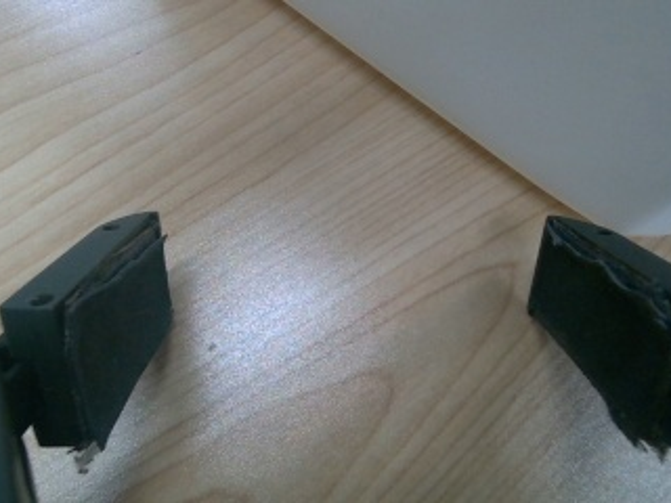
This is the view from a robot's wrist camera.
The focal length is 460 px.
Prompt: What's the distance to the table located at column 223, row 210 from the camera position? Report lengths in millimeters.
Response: About 149 millimeters from the camera.

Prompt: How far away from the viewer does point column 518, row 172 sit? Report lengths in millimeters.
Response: 163 millimeters, roughly.

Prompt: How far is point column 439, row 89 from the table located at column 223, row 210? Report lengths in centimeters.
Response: Roughly 8 centimeters in a straight line.

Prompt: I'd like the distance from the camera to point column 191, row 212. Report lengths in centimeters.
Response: It's roughly 15 centimeters from the lens.

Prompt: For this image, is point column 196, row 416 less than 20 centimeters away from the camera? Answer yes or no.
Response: Yes

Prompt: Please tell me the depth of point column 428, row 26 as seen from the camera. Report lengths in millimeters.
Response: 141 millimeters from the camera.

